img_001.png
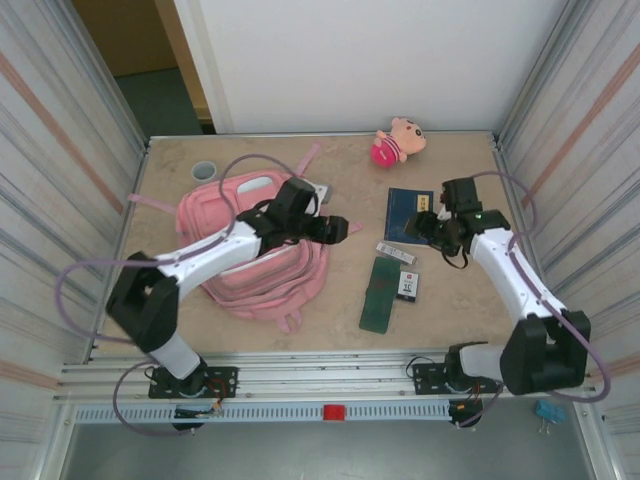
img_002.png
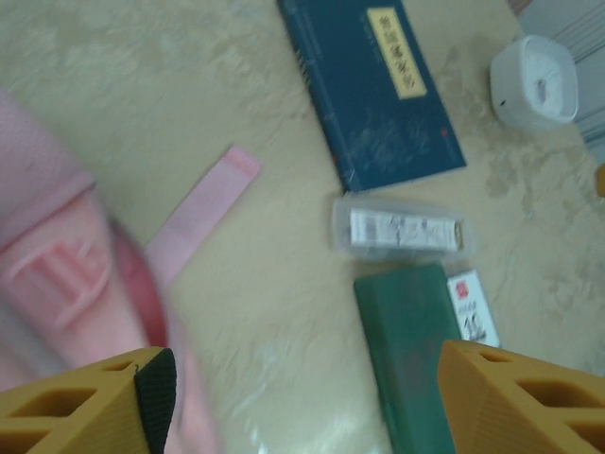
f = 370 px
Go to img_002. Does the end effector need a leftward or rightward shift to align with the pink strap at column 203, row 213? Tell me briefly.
Left.
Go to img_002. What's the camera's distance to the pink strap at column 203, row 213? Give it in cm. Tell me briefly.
Roughly 24.2 cm from the viewpoint.
